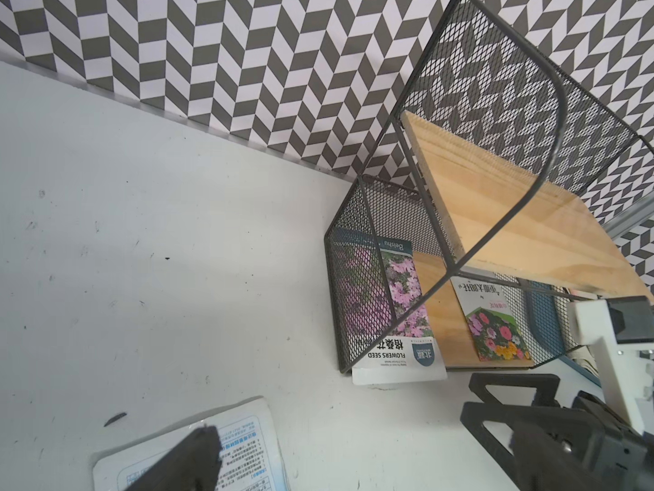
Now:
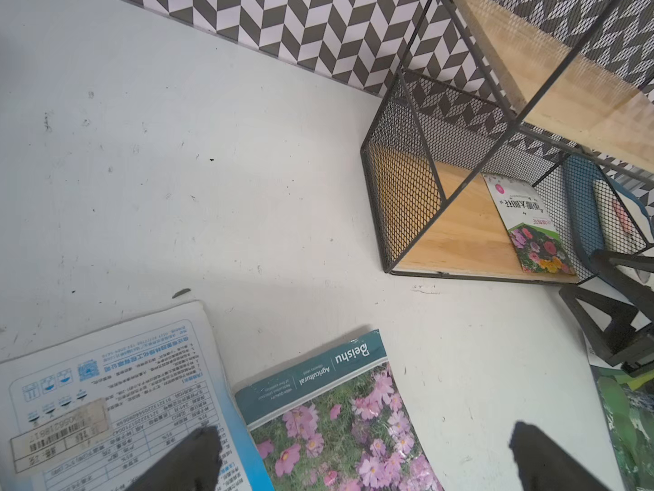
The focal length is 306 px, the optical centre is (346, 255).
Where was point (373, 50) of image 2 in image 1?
[340, 139]
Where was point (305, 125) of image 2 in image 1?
[269, 212]
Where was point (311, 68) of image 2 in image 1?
[281, 151]
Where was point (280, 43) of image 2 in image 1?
[251, 130]
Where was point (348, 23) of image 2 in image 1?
[317, 116]
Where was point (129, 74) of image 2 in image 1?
[89, 166]
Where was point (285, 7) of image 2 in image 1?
[257, 101]
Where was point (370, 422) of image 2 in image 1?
out of view
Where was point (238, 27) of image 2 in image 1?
[209, 114]
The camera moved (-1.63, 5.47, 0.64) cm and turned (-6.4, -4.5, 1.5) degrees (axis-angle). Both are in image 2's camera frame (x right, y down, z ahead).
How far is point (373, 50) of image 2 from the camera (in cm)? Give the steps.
Match in image 1: (340, 139)
Lens distortion: small, but non-square pixels can throw off triangulation
Estimated depth ≈ 41.0 cm
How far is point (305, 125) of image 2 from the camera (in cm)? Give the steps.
Match in image 1: (269, 212)
Lens distortion: small, but non-square pixels can throw off triangulation
Estimated depth ≈ 34.9 cm
